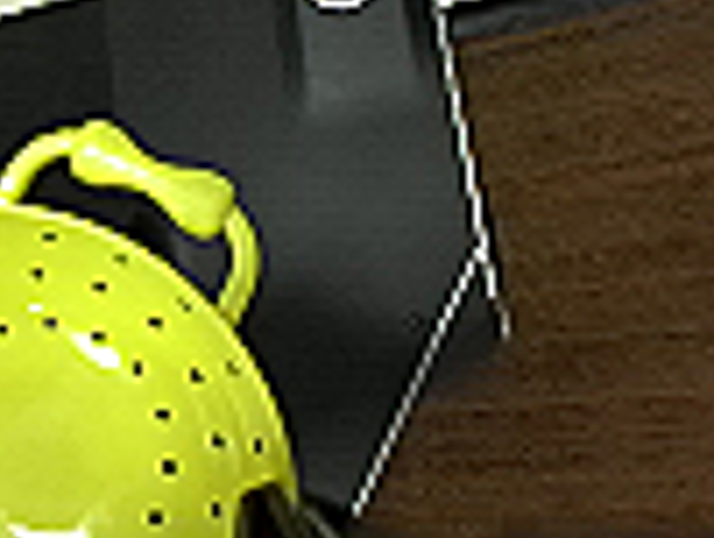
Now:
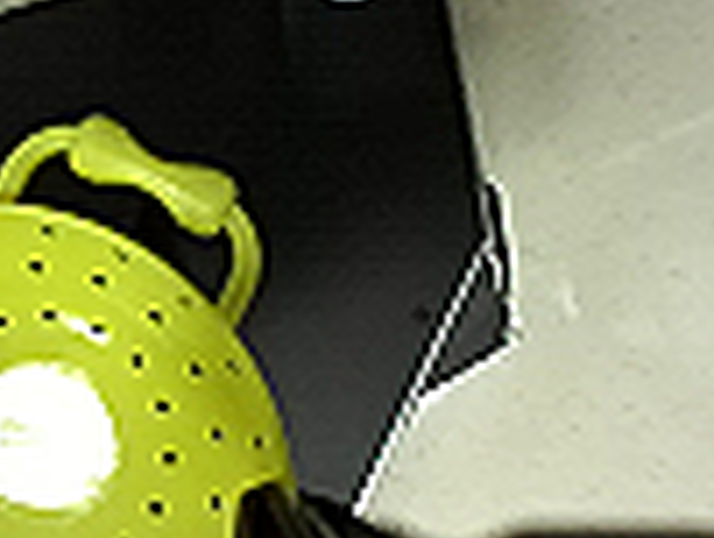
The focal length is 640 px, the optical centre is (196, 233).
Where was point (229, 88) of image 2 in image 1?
[222, 94]
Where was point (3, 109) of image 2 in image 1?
out of view
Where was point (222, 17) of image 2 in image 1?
[215, 24]
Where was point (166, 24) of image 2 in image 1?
[158, 31]
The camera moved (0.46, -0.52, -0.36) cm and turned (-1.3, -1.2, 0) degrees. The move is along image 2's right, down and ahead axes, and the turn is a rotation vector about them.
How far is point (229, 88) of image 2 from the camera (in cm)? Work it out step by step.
In image 1: (222, 94)
Lens distortion: small
With the camera's turn undone = (222, 94) rotated by (1.3, 1.2, 0) degrees = (236, 79)
Parallax in y = 79 − 88 = -9 px, too small to triangulate
Depth by eye ≈ 43.8 cm
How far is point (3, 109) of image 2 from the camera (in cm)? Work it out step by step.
In image 1: out of view, so can't triangulate
Depth by eye ≈ 55.4 cm
